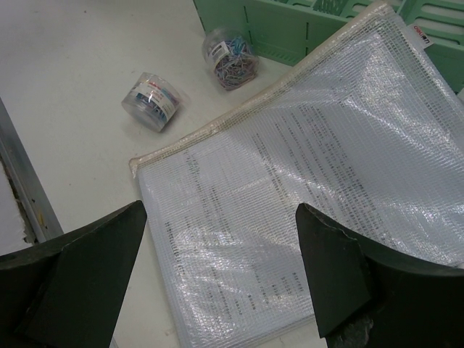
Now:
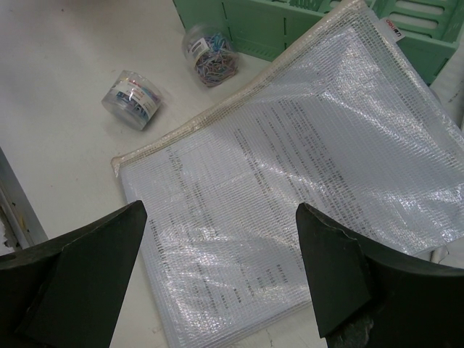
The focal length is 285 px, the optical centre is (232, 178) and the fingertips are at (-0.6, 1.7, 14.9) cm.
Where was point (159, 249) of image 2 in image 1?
[175, 252]
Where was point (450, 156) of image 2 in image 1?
out of view
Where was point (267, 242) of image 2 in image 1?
[284, 249]
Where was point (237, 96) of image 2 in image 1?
[257, 100]
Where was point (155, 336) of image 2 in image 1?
[168, 338]
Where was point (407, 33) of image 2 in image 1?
[434, 40]
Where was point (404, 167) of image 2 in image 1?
[428, 178]
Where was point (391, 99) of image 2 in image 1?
[416, 108]
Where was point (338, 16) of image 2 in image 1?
[364, 21]
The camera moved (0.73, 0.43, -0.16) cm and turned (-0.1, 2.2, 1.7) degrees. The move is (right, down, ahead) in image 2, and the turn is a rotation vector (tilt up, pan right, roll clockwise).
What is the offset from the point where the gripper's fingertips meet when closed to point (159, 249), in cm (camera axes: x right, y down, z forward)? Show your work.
In image 1: (175, 252)
Lens distortion: small
With the camera's turn undone = (175, 252) rotated by (0.1, -2.2, -1.7) degrees = (166, 254)
Disparity in x = 166 - 159 = 7 px, too small to triangulate
Depth ≈ 32.0 cm
Right of the camera = (x - centre x) · depth / focal length = (159 - 232) · 32.0 / 285 = -8.2 cm
Down from the camera = (y - centre y) · depth / focal length = (249 - 178) · 32.0 / 285 = 8.0 cm
Offset = (right, down, depth) - fingertips = (-8.2, 8.0, 32.0) - (-0.6, 1.7, 14.9) = (-7.6, 6.3, 17.1) cm
Would closing now pinch that exact spot? no
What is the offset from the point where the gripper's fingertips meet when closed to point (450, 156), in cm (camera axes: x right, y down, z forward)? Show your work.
In image 1: out of view, so can't triangulate
Depth ≈ 23.8 cm
Right of the camera ≈ 18.5 cm
Down from the camera ≈ -1.9 cm
Offset = (right, down, depth) - fingertips = (18.5, -1.9, 23.8) - (-0.6, 1.7, 14.9) = (19.1, -3.6, 8.9) cm
Would closing now pinch that exact spot? no
